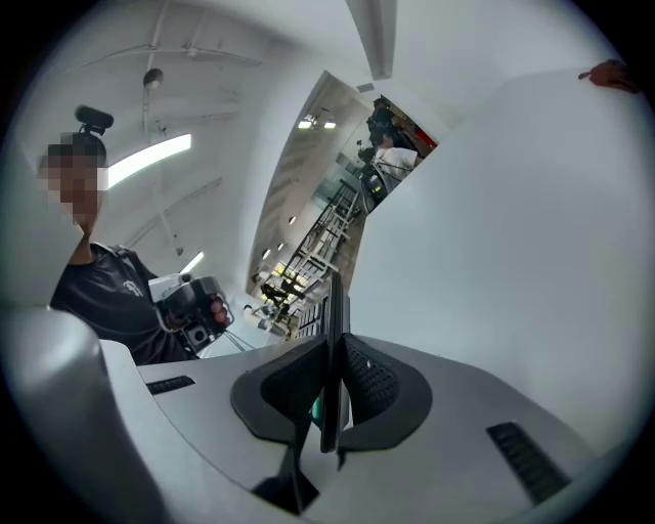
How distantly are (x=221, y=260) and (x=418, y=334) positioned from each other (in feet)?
16.17

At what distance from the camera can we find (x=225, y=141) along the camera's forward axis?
1.87 metres

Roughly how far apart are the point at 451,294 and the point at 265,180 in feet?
8.91

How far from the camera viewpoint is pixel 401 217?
0.46 m

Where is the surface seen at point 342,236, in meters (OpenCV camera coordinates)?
(0.321, -0.602, 4.089)

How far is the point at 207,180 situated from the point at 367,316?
3.23m

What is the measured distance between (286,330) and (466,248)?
3.73 meters

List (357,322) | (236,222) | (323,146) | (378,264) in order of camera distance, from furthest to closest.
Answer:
(323,146) → (236,222) → (378,264) → (357,322)

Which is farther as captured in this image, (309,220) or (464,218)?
(309,220)

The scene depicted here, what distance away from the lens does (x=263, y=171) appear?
212.7cm

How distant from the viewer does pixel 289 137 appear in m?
1.73

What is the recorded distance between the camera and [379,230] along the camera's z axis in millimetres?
571

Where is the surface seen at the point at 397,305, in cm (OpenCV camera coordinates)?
(13.3, 9.1, 28.6)

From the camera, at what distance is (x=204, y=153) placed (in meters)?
1.70

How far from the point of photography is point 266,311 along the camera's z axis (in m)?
2.89

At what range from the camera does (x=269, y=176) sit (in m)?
2.16

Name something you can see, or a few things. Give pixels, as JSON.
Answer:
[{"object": "calculator", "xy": [335, 308]}]

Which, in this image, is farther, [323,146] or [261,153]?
[323,146]
